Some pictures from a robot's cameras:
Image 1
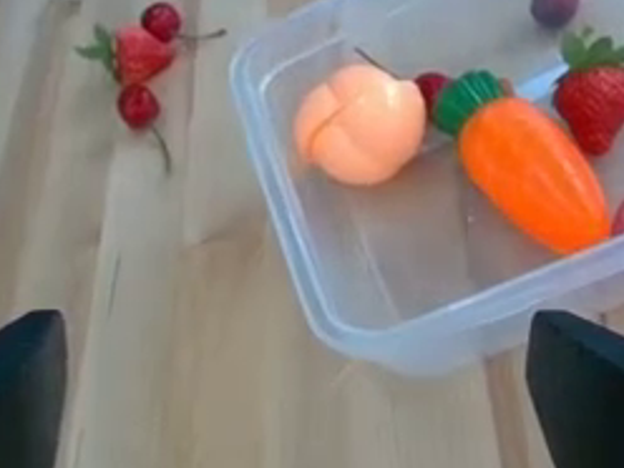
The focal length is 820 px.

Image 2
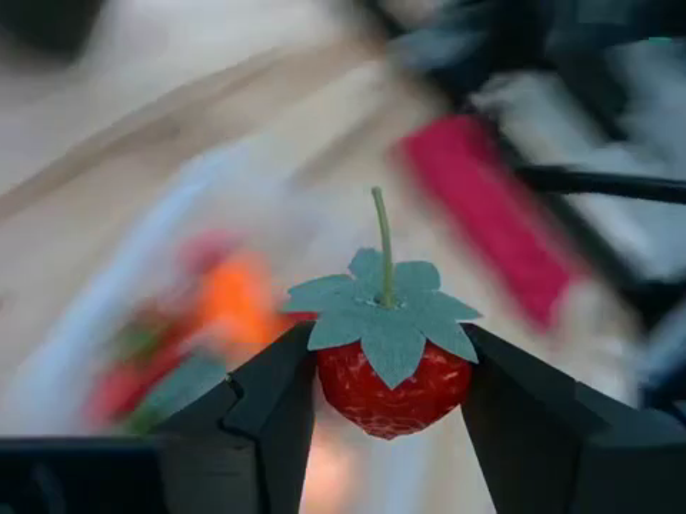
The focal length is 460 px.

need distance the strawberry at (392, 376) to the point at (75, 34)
Approx. 30.6 centimetres.
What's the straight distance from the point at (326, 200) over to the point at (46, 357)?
Approx. 21.0 centimetres.
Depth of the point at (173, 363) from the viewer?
Approx. 22.3 centimetres.
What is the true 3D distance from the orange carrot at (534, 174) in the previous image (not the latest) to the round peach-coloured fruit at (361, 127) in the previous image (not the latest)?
Approx. 7.2 centimetres.
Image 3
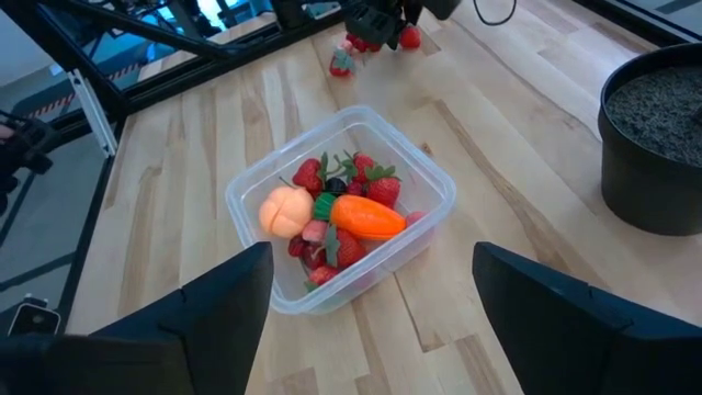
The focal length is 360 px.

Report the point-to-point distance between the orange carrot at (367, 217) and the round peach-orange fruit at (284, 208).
Approx. 8.2 centimetres.
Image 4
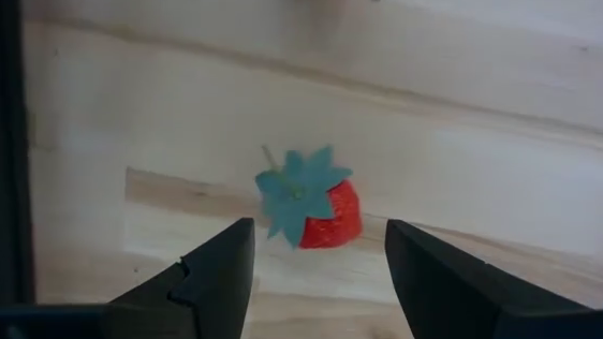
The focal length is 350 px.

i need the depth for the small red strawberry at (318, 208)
Approx. 15.2 centimetres.
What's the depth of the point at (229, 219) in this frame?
Approx. 16.5 centimetres.
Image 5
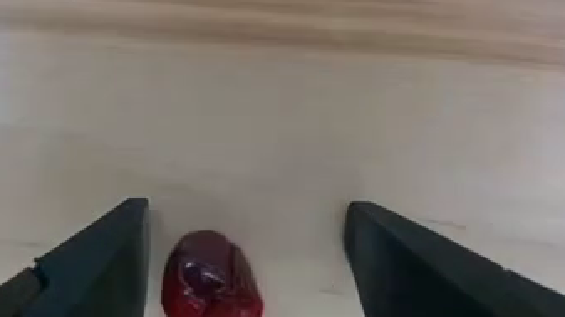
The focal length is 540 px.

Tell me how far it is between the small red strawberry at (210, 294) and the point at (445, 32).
Approx. 6.6 centimetres.
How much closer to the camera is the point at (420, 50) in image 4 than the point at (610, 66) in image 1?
19.2 centimetres.
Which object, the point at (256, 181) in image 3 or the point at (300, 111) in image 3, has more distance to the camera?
The point at (300, 111) in image 3.
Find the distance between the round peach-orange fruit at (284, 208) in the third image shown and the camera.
Approx. 34.2 centimetres.
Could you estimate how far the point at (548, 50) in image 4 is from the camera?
Approx. 14.0 centimetres.
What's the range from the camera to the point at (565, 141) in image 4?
Approx. 15.1 centimetres.
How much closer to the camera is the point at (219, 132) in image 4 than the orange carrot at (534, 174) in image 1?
15.7 centimetres.
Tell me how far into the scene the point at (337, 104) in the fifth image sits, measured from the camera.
Approx. 10.8 centimetres.
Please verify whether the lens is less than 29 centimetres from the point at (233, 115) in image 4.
Yes.
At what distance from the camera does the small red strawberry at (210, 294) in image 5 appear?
Approx. 10.5 centimetres.
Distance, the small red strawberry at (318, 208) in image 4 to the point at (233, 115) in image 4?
Approx. 5.5 centimetres.
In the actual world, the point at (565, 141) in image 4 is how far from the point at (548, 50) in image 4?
Approx. 4.0 centimetres.
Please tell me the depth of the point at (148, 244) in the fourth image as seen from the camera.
Approx. 17.0 centimetres.
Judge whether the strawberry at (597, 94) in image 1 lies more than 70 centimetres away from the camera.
No.
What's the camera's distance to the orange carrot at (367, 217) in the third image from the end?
Approx. 31.9 centimetres.
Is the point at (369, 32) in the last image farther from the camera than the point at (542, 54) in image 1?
No.
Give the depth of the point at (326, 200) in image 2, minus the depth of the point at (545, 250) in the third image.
6.7 centimetres.
